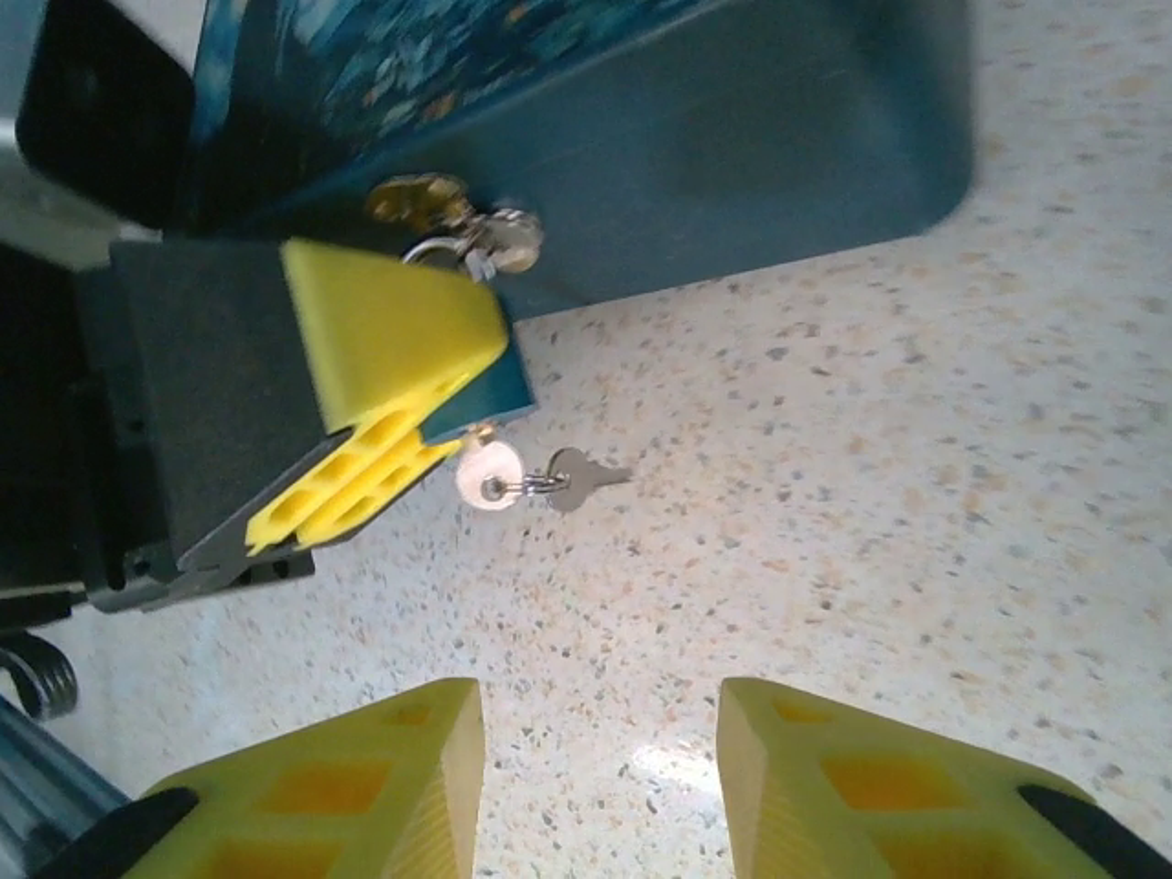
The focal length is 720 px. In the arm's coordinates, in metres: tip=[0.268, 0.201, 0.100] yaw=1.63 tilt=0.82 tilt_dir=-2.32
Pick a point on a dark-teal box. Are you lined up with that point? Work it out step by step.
Dark-teal box: at (733, 129)
Spot straight below the gripper: (832, 625)
Error right in the image ≈ 0.010 m, ignoring height (the point only appears left of the landing spot because of the viewpoint)
Error up in the image ≈ 0.088 m
Image right, in the arm's axes = (cos(yaw), sin(yaw)) = (cos(1.63), sin(1.63)) = (-0.059, 0.998)
Image up, in the arm's axes = (-sin(yaw), cos(yaw)) = (-0.998, -0.059)
Move = error right * image right + error up * image up = 0.010 * (-0.059, 0.998) + 0.088 * (-0.998, -0.059) = (-0.088, 0.005) m
New position = tip + move = (0.268, 0.201) + (-0.088, 0.005) = (0.180, 0.206) m
Length of the move = sqrt((-0.088)^2 + 0.005^2) = 0.088 m
Lined up (within 0.02 m)? 0.088 >= 0.02, so no
